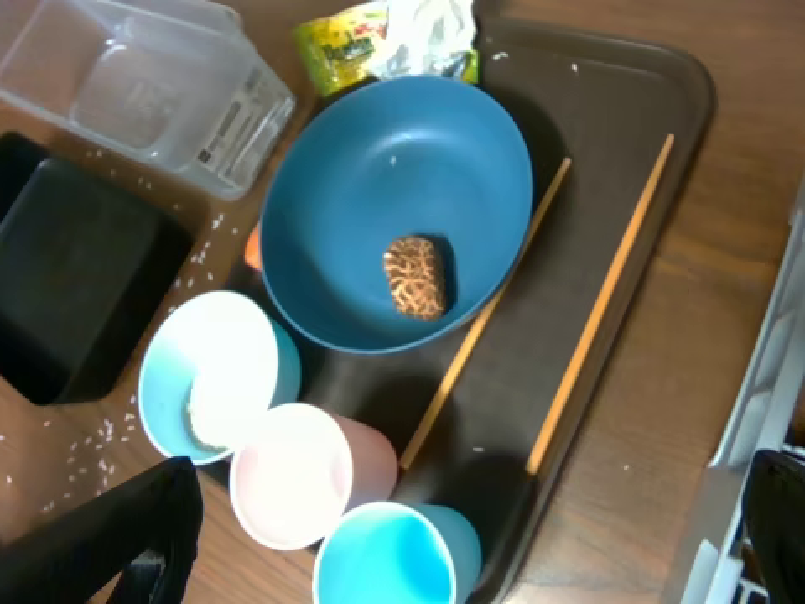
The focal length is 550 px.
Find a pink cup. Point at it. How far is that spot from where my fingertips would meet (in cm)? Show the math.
Where the fingertips would meet: at (466, 499), depth ≈ 9.5 cm
Pink cup: at (314, 467), depth ≈ 30.0 cm
Ahead = object depth - fingertip depth = 30.0 - 9.5 = 20.5 cm
Right of the fingertips ≈ -8.4 cm
Down from the fingertips ≈ 5.8 cm
Distance = √(ahead² + right² + down²) = √(20.5² + (-8.4)² + 5.8²) = 22.9 cm
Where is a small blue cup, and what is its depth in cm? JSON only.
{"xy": [399, 552], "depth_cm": 30.5}
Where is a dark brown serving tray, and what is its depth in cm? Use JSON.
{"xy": [597, 93], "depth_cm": 39.3}
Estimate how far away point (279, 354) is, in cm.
36.4
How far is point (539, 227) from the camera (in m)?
0.378
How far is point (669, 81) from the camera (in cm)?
37.8
